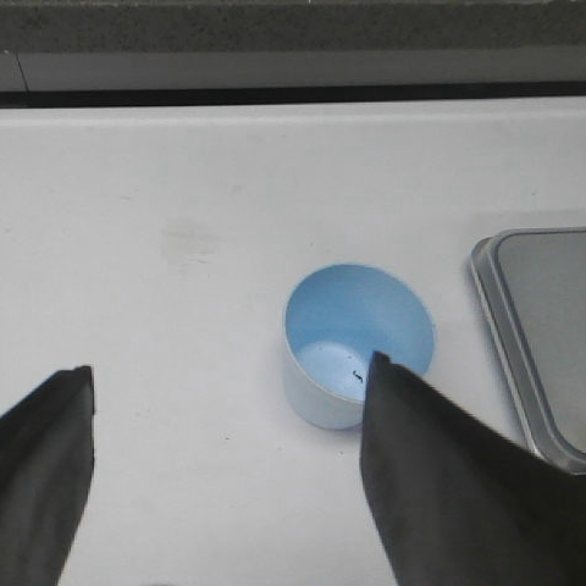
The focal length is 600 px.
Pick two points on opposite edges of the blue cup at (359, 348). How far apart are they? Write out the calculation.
Real span: about 8.1 cm
Endpoints: (359, 265), (359, 421)
Span in the image = 421 - 265 = 156 px
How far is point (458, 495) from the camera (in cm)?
8.3
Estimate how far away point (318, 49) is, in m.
0.438
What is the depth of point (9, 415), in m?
0.093
